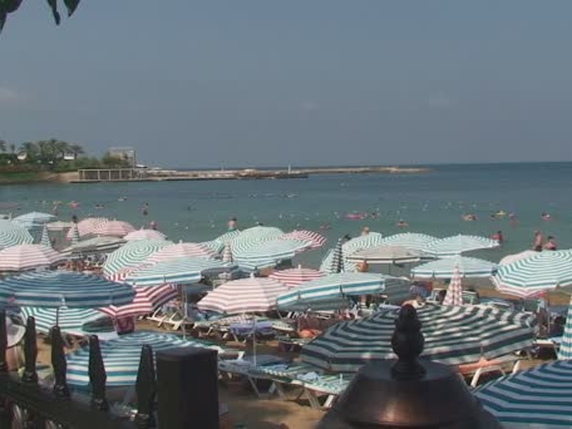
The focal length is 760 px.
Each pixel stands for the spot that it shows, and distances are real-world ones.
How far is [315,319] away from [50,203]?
5817cm

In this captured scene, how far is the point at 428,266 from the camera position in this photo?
51.2 ft

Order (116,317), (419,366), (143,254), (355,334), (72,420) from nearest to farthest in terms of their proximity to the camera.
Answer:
(419,366)
(72,420)
(355,334)
(116,317)
(143,254)

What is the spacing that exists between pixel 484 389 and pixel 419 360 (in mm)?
4956

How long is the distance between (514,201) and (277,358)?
55550 mm

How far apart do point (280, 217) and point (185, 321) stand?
38.5 metres

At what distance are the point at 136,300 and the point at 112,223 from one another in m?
16.1

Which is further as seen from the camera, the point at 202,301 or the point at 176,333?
the point at 176,333

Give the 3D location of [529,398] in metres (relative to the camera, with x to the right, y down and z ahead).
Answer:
(1.71, 1.29, 5.33)

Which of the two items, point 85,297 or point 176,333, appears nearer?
point 85,297

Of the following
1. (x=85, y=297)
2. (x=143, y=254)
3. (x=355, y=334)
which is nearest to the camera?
(x=355, y=334)

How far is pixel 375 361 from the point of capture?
3.61 ft

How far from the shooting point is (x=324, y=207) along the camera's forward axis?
205 feet

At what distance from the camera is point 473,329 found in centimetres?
802

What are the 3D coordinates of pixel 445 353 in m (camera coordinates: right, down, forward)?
(1.60, 1.39, 7.65)

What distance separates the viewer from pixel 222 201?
74.7m

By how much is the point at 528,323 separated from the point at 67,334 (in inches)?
324

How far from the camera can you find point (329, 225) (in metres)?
46.1

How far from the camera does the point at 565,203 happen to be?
58.7 meters

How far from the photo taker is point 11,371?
84.4 inches

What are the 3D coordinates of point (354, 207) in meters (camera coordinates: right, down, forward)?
(5.47, -0.55, 61.04)

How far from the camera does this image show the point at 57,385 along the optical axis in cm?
170

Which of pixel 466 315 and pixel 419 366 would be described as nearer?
pixel 419 366
